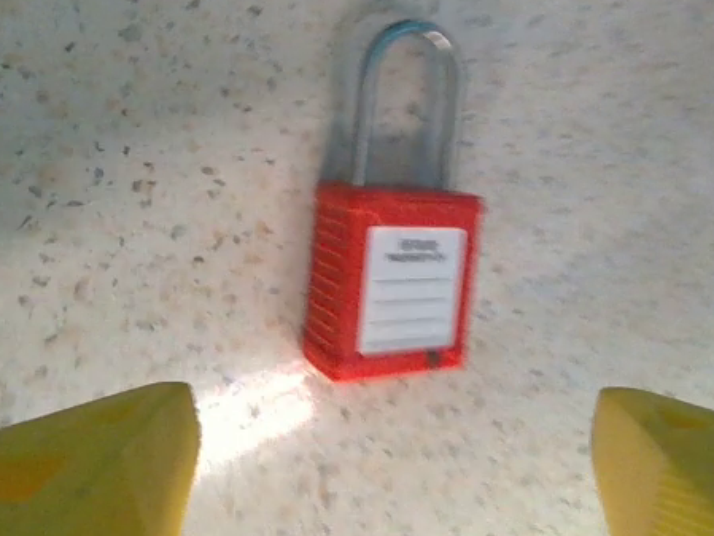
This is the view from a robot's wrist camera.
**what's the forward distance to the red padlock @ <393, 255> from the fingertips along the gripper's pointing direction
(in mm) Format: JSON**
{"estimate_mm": 54}

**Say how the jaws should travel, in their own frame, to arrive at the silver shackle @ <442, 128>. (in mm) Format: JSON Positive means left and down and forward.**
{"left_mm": -13, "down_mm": -10, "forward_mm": 94}

